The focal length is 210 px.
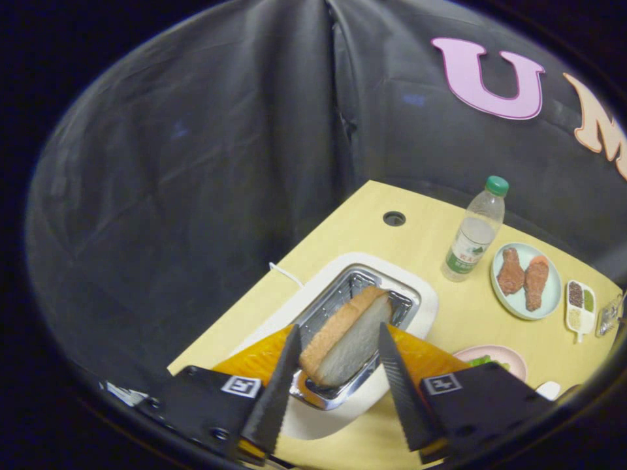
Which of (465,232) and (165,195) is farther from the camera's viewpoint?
(165,195)

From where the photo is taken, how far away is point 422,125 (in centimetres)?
47.9

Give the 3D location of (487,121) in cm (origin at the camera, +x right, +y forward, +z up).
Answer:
(43.3, 33.7, 35.6)

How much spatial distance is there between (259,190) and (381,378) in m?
0.530

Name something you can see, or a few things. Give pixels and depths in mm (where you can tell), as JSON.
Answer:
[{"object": "white toaster", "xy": [416, 294], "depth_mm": 165}, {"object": "small divided dish", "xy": [580, 307]}, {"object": "yellow table", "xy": [436, 228], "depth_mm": 444}, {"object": "pale green plate", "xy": [547, 294]}, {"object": "water bottle", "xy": [475, 235]}, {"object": "pink plate", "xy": [508, 356]}]

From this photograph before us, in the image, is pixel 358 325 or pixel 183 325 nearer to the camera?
pixel 358 325

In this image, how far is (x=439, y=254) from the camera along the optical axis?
1.266 ft

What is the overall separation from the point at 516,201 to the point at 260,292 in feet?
2.417

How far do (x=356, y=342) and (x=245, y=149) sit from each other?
0.505 meters

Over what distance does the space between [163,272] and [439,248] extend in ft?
2.214

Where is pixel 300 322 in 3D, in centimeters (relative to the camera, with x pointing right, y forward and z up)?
(-1.3, 16.8, -8.4)

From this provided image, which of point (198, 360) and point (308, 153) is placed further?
point (308, 153)

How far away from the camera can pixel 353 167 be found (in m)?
0.686

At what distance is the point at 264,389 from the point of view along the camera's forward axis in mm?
61

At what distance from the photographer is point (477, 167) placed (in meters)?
0.453

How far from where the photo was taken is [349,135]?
61.5cm

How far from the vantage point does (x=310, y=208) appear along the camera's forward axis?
68.0cm

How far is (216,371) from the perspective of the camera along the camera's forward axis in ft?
0.219
